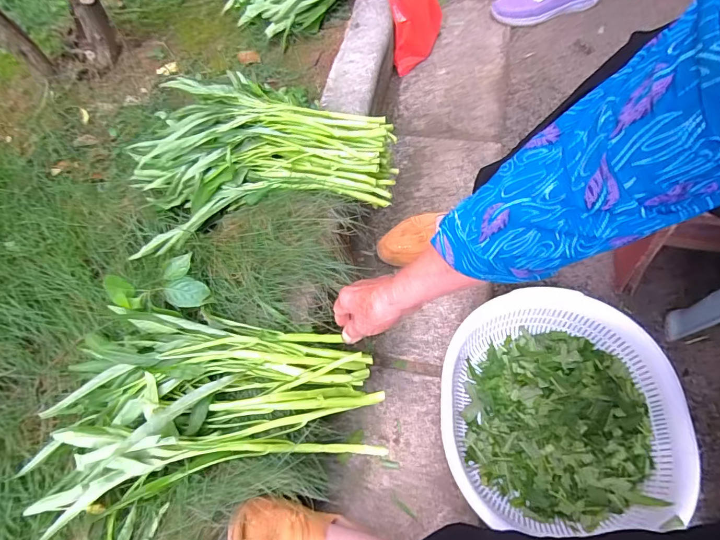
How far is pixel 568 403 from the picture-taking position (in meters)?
0.547

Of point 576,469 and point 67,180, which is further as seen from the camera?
point 67,180

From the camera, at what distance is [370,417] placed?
619mm

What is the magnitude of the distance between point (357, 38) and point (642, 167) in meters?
0.802

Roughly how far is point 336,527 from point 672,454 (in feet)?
1.304

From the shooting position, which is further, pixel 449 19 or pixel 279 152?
pixel 449 19

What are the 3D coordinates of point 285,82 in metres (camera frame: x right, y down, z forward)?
(-0.168, -0.423, 0.940)

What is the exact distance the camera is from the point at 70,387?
621mm

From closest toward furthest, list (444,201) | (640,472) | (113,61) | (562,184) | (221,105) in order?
(562,184) → (640,472) → (221,105) → (444,201) → (113,61)

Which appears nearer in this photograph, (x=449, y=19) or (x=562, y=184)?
(x=562, y=184)

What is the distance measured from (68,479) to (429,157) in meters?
0.781

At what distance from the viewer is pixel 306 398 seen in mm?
511

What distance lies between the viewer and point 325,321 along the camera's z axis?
0.577m

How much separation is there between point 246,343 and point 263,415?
9.1 cm

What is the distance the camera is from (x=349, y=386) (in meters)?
0.551

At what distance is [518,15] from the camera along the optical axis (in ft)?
3.379

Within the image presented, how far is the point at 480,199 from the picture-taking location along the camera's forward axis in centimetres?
33.0

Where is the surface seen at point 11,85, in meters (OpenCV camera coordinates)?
(-0.859, -0.454, 1.030)

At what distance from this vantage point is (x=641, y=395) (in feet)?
1.786

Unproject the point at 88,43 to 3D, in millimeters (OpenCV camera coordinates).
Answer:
(-664, -555, 1022)

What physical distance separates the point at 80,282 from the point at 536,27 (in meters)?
1.138

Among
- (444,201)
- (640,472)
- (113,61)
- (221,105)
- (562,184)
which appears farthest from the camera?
(113,61)

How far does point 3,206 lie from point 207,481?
0.661m
